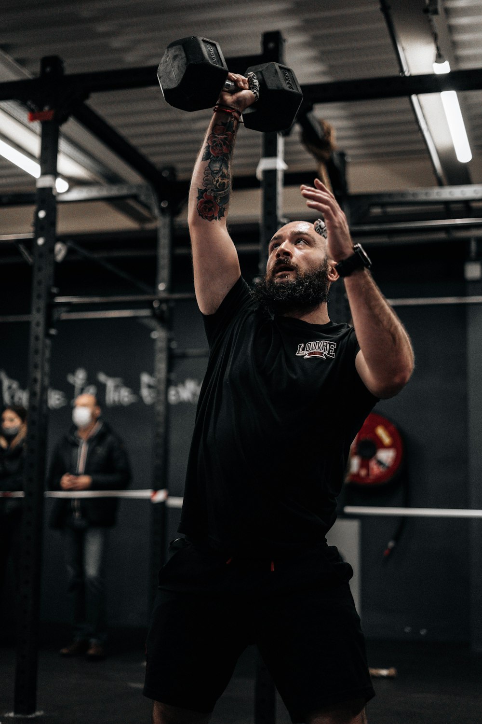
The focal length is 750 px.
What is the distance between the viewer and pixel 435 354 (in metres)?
5.72

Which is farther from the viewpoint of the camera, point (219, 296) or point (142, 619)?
point (142, 619)

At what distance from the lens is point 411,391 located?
5730mm

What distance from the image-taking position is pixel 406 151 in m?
5.53

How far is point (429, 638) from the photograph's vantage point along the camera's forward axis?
543 cm

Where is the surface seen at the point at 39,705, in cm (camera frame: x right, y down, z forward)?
(-91, 155, 340)

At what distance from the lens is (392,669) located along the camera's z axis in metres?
4.18

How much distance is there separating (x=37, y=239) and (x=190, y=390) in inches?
113

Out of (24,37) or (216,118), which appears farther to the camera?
(24,37)

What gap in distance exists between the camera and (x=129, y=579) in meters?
6.04

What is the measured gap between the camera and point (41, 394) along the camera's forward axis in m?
3.31

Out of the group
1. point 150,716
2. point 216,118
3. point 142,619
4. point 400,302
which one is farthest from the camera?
point 142,619

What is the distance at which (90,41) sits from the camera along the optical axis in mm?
4172

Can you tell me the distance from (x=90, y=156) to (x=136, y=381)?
1.86 m

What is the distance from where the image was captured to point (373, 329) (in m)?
1.41

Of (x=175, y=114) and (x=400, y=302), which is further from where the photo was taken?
(x=175, y=114)

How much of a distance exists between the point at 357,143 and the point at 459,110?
1.42 meters

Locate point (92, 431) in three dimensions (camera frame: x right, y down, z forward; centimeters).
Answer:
(-99, 46, 499)

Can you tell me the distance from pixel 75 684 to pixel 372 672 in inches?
62.7

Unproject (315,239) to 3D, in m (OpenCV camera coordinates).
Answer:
(0.18, -0.29, 1.78)

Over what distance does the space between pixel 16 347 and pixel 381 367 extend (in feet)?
18.3

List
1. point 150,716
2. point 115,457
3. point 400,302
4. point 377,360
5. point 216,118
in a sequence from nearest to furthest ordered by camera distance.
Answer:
point 377,360
point 216,118
point 150,716
point 400,302
point 115,457

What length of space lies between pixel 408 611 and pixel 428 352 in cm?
193
